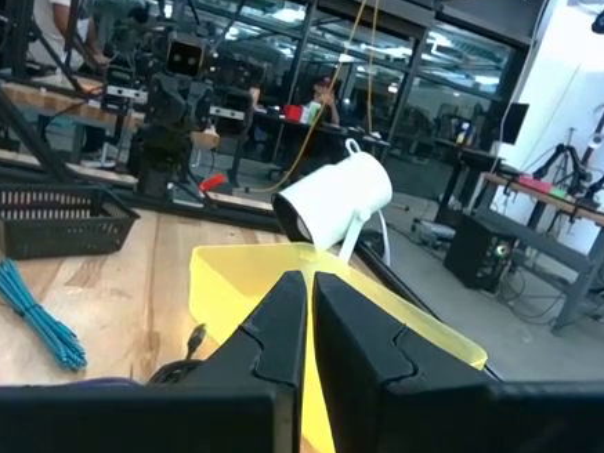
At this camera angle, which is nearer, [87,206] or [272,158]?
[87,206]

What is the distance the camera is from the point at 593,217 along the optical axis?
2969 millimetres

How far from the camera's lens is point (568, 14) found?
15.082 ft

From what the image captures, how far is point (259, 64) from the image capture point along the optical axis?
14.286ft

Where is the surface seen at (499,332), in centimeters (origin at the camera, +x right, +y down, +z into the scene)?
(119.4, 64.1, 281.7)

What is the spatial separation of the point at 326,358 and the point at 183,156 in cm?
69.0

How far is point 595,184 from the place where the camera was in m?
3.266

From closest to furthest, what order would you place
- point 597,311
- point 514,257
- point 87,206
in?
point 87,206 → point 597,311 → point 514,257

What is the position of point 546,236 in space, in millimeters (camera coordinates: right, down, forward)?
(1789, 74, 3410)

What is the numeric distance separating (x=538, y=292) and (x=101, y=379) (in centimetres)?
379.1

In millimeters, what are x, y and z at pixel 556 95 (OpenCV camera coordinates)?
(2596, -1342, 4728)

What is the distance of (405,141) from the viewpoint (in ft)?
16.162

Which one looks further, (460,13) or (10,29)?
(460,13)

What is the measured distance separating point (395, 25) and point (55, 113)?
3.800 meters

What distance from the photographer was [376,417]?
62 mm

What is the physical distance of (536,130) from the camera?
4764 mm

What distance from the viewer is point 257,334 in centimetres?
7.3

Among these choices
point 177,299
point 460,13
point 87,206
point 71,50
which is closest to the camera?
point 177,299

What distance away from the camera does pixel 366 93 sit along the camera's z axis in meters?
4.618

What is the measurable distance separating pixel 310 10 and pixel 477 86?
196.7 centimetres

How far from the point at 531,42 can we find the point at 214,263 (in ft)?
17.582

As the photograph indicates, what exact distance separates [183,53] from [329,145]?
3699 mm

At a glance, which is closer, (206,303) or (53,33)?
(206,303)
